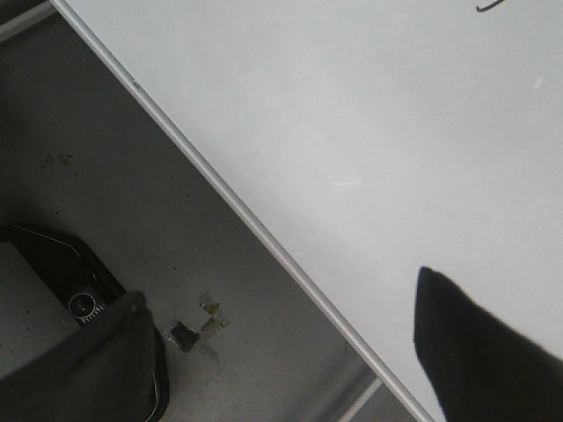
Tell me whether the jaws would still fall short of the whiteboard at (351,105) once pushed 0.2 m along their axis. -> yep
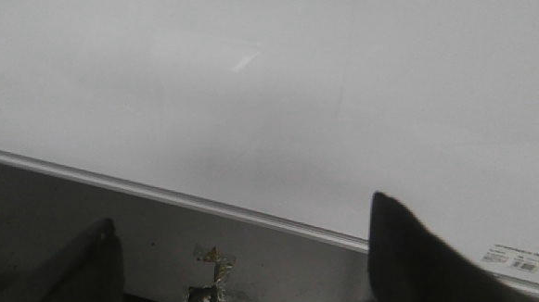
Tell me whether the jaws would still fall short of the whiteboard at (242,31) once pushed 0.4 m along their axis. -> nope
